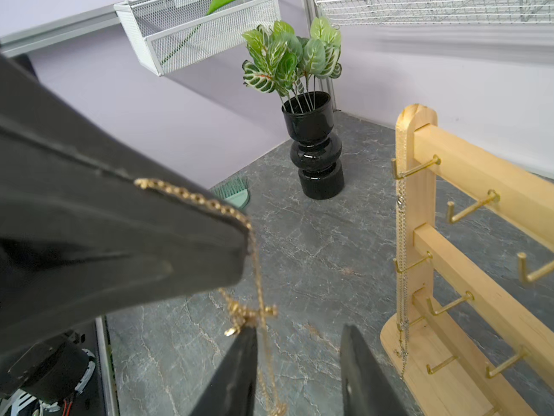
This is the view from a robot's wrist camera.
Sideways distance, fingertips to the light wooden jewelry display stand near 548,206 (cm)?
Right by 10.8 cm
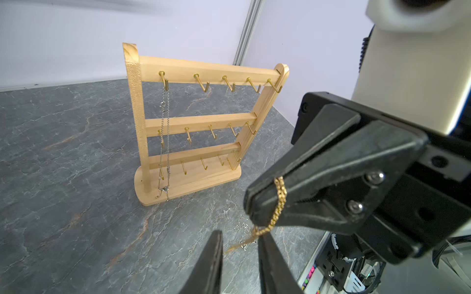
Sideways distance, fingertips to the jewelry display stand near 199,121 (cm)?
Left by 6.4 cm
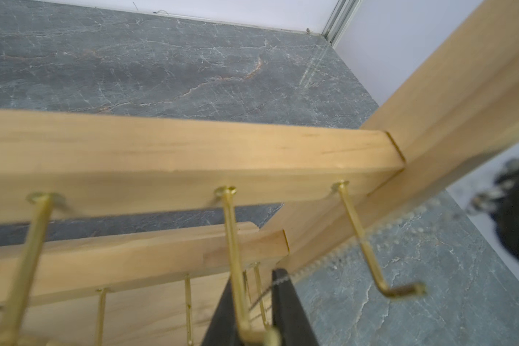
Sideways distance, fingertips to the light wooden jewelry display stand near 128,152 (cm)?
Left by 3.1 cm
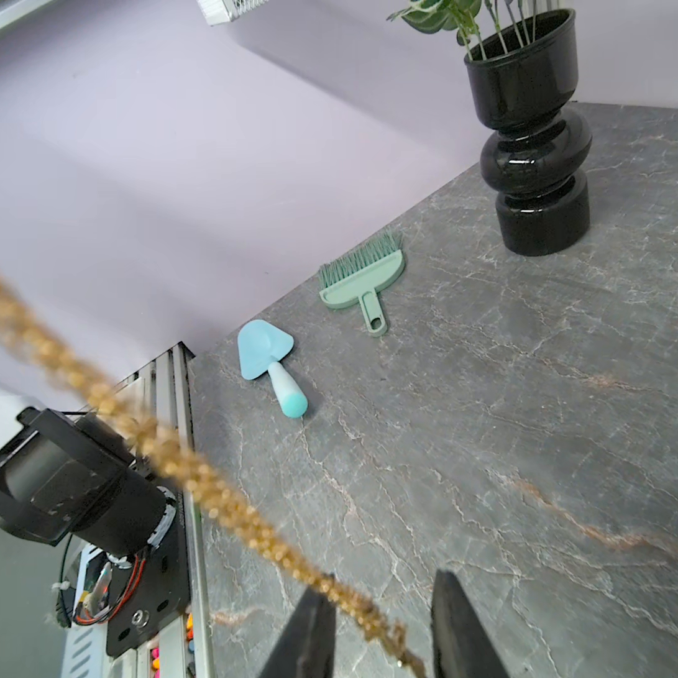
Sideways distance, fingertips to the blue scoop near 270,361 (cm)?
Left by 13.1 cm
